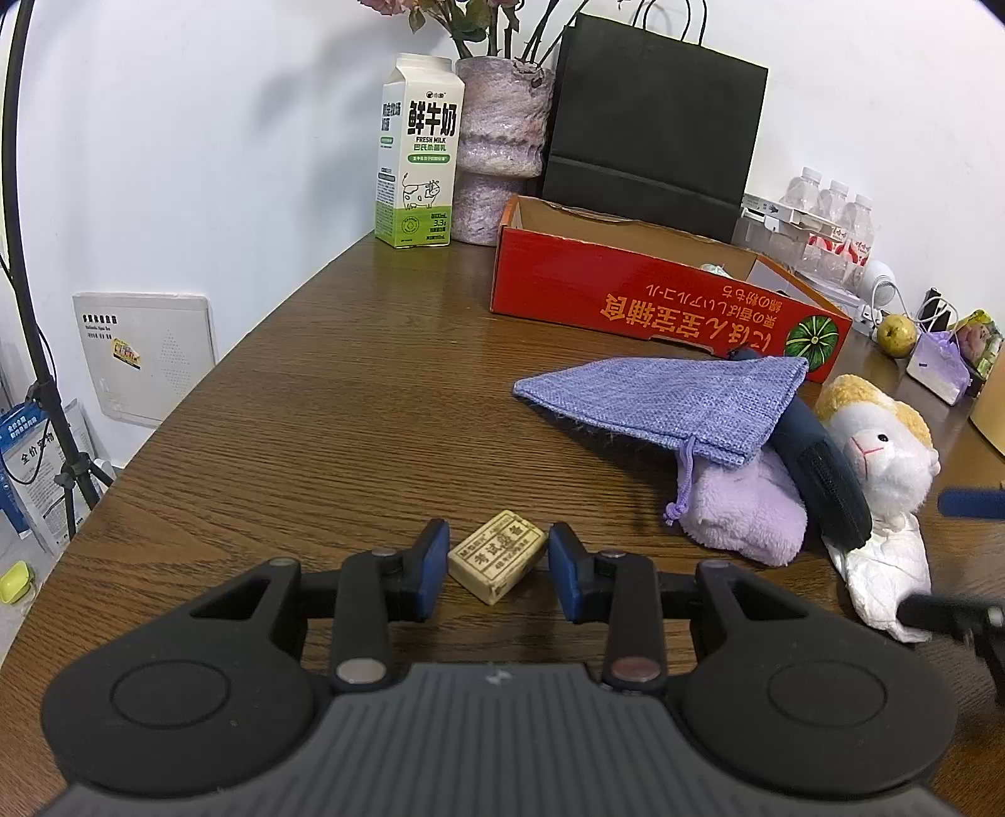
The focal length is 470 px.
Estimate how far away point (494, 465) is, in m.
0.22
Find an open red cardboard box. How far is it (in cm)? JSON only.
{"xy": [634, 302], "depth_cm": 34.9}
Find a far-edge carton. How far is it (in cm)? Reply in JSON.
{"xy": [418, 151], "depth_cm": 44.7}
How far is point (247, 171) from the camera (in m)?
0.59
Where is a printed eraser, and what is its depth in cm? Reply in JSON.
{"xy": [496, 557], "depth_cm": 15.0}
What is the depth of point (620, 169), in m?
0.50
